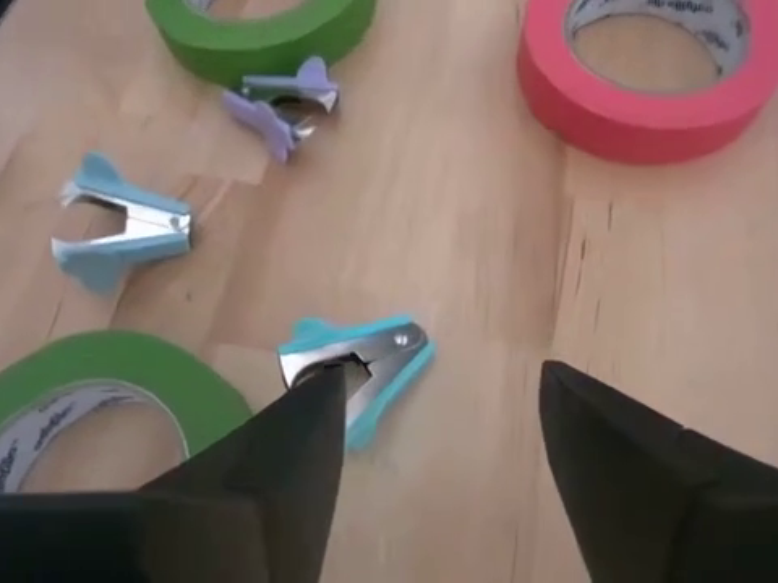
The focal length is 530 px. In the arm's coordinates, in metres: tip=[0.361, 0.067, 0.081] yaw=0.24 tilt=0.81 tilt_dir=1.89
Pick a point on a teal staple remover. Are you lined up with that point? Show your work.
Teal staple remover: at (98, 259)
Going straight down, the gripper lands at: (447, 454)
Offset right in the picture ≈ -0.141 m
Offset up in the picture ≈ 0.076 m
Picture right, in the arm's axes = (cos(yaw), sin(yaw)) = (cos(0.24), sin(0.24)) = (0.971, 0.238)
Picture up, in the arm's axes = (-sin(yaw), cos(yaw)) = (-0.238, 0.971)
Move = offset right × picture right + offset up × picture up = -0.141 × (0.971, 0.238) + 0.076 × (-0.238, 0.971) = (-0.155, 0.040) m
Target = tip + move = (0.361, 0.067) + (-0.155, 0.040) = (0.206, 0.107) m
Distance to move = √((-0.155)² + 0.040²) = 0.160 m
Lined up (within 0.02 m)? 0.160 ≥ 0.02, so no
